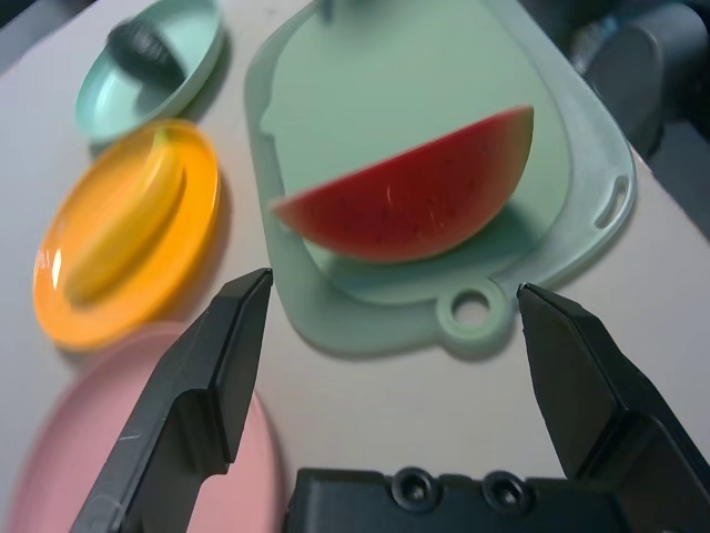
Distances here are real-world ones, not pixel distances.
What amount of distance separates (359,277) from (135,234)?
8.11 inches

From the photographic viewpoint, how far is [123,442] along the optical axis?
69 millimetres

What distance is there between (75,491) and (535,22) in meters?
0.43

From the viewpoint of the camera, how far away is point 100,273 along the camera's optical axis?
1.172 feet

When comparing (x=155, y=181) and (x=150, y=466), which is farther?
(x=155, y=181)

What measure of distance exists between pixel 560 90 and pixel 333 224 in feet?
0.52

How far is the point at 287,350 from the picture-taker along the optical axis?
0.896 ft

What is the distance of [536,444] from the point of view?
0.20m

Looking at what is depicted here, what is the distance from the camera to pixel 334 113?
337 millimetres

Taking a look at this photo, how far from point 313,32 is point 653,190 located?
0.32 m

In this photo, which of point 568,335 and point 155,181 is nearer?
point 568,335

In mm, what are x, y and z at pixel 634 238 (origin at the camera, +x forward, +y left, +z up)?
(210, -136, 15)

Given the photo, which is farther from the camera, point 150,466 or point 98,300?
point 98,300

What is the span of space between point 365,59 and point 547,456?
0.30 metres

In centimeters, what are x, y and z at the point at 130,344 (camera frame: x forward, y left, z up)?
(29.1, 14.9, -5.0)

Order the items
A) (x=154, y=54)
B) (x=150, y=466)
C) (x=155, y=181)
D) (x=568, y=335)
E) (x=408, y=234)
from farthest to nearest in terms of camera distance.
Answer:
1. (x=154, y=54)
2. (x=155, y=181)
3. (x=408, y=234)
4. (x=568, y=335)
5. (x=150, y=466)

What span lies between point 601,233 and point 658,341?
56 mm

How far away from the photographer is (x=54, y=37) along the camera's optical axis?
710 millimetres

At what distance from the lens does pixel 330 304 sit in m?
0.27

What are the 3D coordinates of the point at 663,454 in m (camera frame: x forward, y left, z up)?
(0.071, -0.051, -0.030)

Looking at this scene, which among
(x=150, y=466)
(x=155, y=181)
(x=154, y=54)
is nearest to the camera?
(x=150, y=466)

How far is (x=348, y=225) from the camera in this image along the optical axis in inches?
8.99

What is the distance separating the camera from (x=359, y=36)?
0.36m
